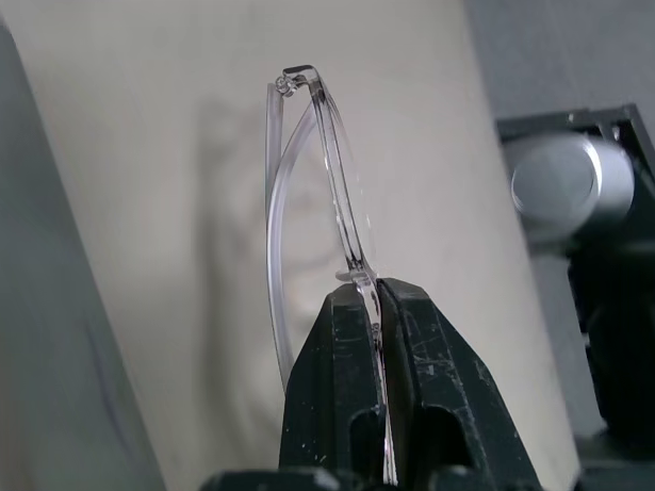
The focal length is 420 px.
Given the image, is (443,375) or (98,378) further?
(98,378)

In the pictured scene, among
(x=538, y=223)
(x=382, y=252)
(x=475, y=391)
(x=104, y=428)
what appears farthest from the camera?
(x=538, y=223)

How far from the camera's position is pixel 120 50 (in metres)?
0.158

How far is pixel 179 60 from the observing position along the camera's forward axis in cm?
16.1

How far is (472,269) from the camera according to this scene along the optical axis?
171mm

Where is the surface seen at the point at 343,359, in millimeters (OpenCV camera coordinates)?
(3, 19, 70)

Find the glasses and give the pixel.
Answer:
[339,181]

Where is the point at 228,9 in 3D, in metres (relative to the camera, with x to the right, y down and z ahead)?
(-0.040, -0.097, 0.171)

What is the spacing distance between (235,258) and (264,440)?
0.208 ft

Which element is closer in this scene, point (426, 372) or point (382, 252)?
point (426, 372)

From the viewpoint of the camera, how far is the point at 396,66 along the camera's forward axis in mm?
183

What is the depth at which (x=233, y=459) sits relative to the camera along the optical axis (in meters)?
0.138

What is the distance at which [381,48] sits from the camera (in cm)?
18.3

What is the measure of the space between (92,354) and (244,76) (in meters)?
0.114

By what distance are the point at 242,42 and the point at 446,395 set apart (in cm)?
15.7

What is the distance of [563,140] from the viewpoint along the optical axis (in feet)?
1.055

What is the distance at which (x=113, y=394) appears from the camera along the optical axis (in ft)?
0.429

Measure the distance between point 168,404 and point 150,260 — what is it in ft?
0.159
